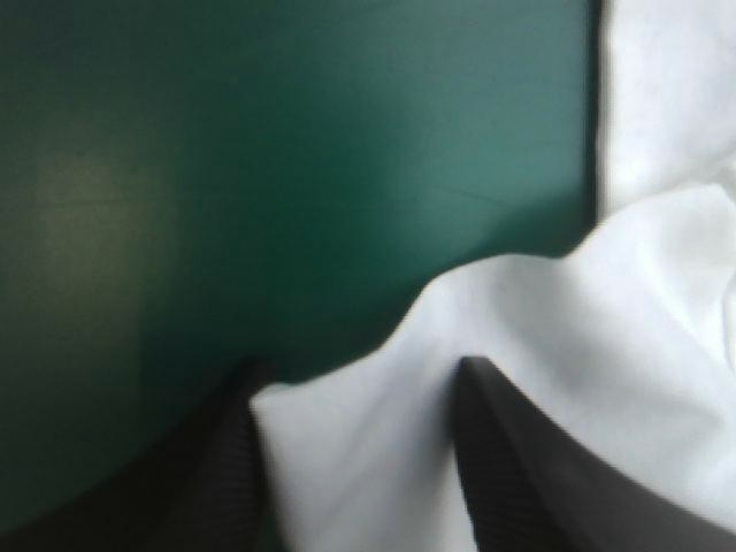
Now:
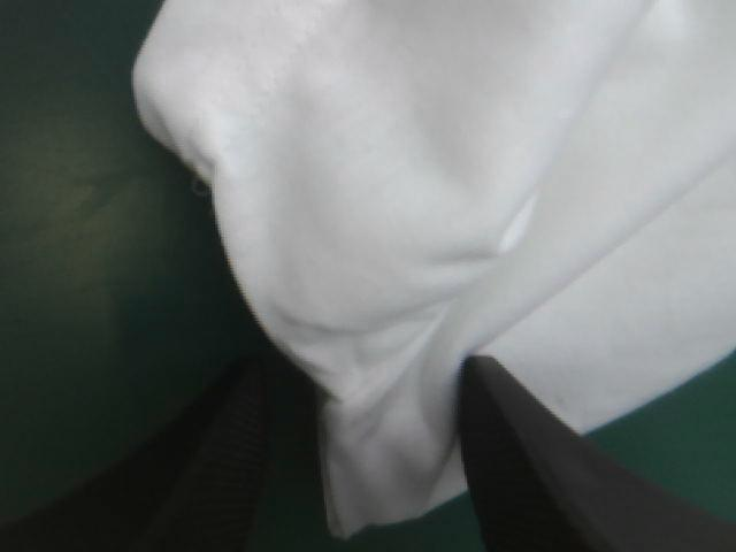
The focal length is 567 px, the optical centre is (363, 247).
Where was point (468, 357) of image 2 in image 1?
on the gripper
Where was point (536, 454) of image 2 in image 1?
on the gripper
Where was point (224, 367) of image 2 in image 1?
on the gripper
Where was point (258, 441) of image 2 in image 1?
on the gripper
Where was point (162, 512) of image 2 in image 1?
on the gripper
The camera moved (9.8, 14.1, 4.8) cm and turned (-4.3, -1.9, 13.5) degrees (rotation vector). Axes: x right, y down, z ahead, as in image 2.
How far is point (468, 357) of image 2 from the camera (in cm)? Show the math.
Match in image 1: it moves with the camera, so can't triangulate
Depth by eye ≈ 11.8 cm
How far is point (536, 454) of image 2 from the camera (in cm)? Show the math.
Match in image 1: it moves with the camera, so can't triangulate
Depth by eye ≈ 8.0 cm
